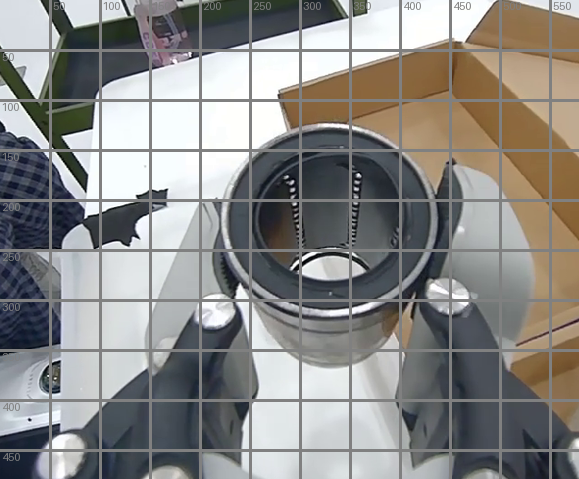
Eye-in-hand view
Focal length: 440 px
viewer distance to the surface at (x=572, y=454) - 2.6 inches
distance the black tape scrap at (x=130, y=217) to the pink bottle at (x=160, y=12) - 28.4 inches
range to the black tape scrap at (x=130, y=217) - 13.8 inches
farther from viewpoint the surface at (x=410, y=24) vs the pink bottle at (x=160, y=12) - The pink bottle at (x=160, y=12)
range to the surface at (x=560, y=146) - 13.4 inches
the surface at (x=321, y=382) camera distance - 13.5 inches
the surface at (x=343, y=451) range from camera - 12.3 inches
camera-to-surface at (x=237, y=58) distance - 24.2 inches
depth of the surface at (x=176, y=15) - 36.2 inches
